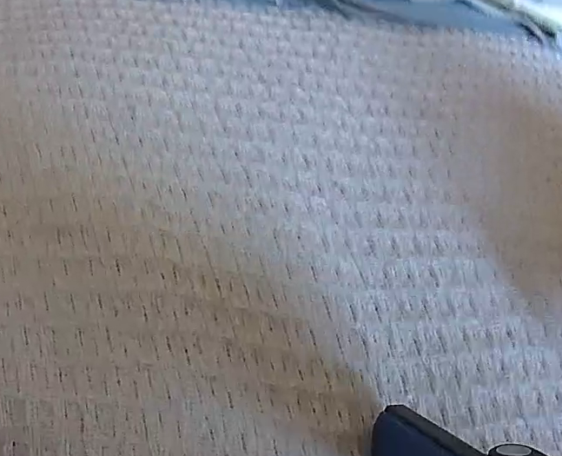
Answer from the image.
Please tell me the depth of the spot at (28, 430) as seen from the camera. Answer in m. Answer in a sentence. In camera coordinates, the spot at (28, 430) has a depth of 0.123 meters.
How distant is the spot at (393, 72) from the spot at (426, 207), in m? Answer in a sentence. Measured point to point, the spot at (426, 207) and the spot at (393, 72) are 0.070 meters apart.
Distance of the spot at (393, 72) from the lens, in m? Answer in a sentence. The spot at (393, 72) appears at a camera distance of 0.241 meters.
